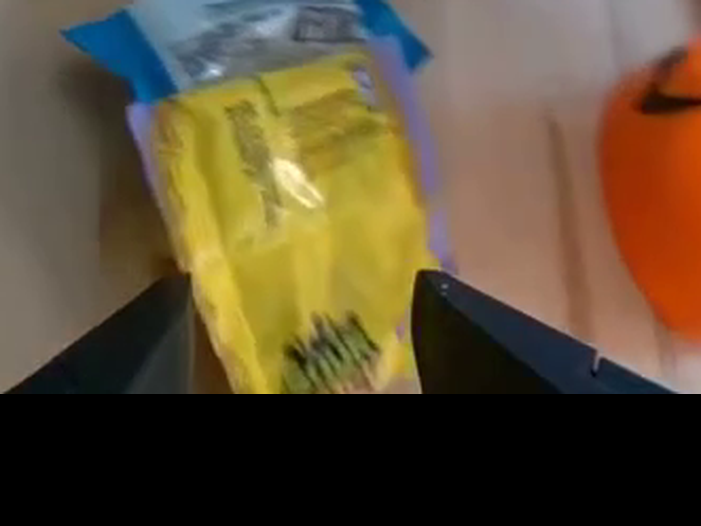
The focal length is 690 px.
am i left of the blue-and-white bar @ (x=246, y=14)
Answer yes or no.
No.
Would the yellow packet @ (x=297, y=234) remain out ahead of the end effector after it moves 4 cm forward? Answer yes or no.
No.
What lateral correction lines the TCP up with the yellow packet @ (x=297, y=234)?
Left by 0.1 cm.
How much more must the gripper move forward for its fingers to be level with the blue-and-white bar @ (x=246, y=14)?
5.4 cm.
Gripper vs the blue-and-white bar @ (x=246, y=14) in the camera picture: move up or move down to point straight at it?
Up.
